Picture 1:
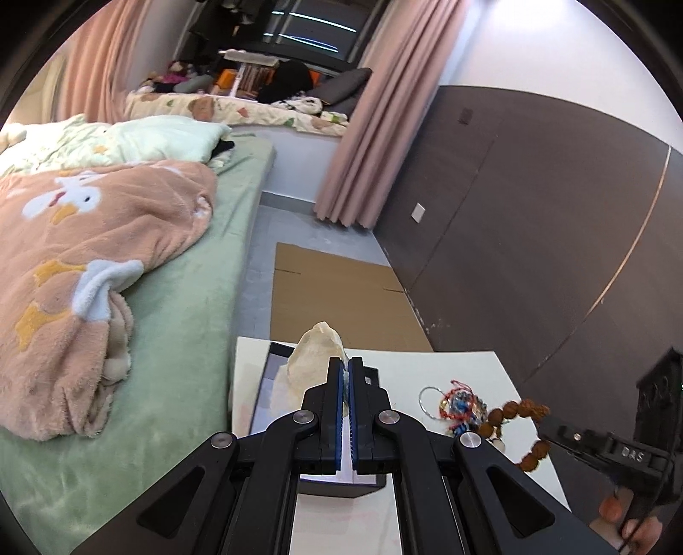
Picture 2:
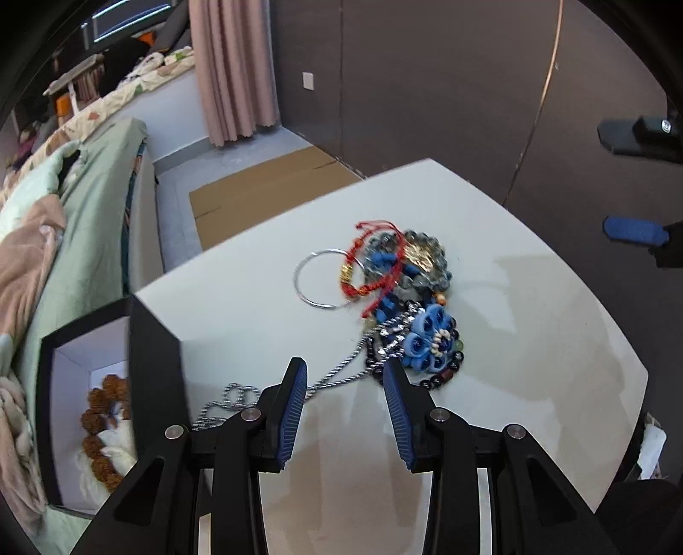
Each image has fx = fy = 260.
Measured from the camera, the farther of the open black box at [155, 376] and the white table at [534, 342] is the white table.
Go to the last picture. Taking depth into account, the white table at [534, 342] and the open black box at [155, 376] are 24.3 cm apart.
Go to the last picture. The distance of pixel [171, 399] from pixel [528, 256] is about 29.4 cm.
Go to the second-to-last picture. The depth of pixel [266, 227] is 141.5 cm.
